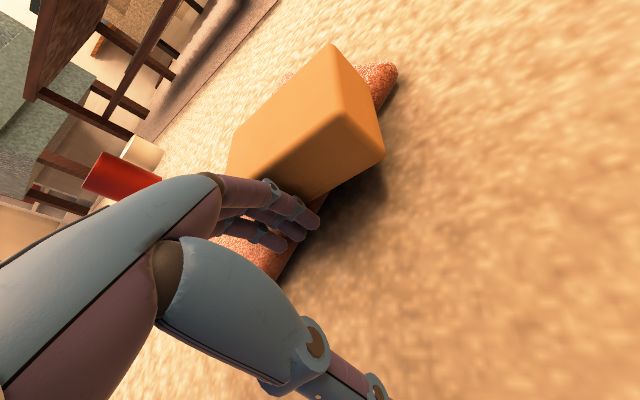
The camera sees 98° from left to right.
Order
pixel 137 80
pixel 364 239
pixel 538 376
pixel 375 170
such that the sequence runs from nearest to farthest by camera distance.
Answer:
pixel 538 376, pixel 364 239, pixel 375 170, pixel 137 80

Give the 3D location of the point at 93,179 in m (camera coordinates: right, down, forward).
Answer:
(-0.552, -0.050, 0.681)

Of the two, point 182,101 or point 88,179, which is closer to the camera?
point 88,179

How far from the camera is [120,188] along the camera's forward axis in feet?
2.350

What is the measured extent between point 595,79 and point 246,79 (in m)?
0.609

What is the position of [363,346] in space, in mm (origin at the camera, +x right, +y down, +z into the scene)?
(27, 92, 176)

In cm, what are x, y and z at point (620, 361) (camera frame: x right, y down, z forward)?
(11.2, 6.0, 10.4)

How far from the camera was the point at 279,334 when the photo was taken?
89mm

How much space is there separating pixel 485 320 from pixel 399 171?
11.4cm

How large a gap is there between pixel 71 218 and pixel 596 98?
3.155 meters

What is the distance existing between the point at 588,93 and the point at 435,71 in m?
0.109

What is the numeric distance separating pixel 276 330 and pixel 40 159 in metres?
2.076

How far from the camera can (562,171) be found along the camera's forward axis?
142mm

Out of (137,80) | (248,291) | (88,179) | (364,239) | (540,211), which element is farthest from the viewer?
(137,80)

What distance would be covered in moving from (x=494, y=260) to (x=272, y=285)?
0.391 ft

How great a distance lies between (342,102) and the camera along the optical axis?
6.62 inches

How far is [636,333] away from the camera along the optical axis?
105mm

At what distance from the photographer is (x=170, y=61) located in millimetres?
2800

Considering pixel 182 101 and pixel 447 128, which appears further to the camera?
pixel 182 101

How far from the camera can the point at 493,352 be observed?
0.131m

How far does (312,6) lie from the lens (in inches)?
20.76

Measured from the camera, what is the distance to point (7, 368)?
0.046m

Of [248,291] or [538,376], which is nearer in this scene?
[248,291]
